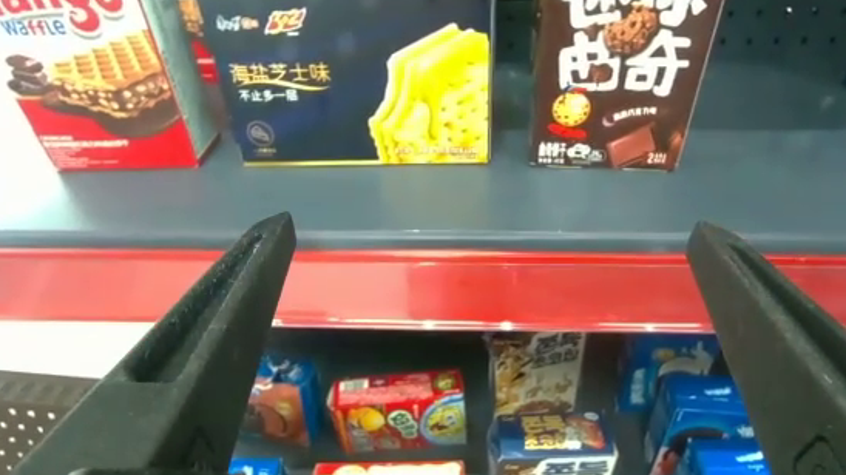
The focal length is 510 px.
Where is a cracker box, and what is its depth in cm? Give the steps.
Position in the image: (362, 73)
Opposite edges: (219, 72), (493, 72)
Size in the image = 493 - 219 = 274 px
Actual size ≈ 16.1 cm
Distance = focal length × actual size / size in the image = 510 × 16.1 / 274 = 30.0 cm
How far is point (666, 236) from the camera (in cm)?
26.4
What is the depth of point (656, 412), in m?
0.587
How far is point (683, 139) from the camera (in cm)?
30.6
